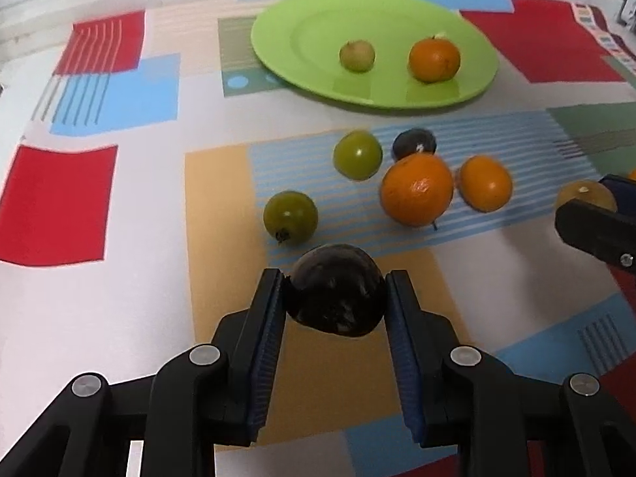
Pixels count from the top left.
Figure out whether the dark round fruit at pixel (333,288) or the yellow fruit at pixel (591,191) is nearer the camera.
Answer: Pretty sure it's the dark round fruit.
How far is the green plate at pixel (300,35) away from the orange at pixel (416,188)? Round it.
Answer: My estimate is 8 inches.
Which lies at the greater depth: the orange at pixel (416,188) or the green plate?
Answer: Probably the green plate.
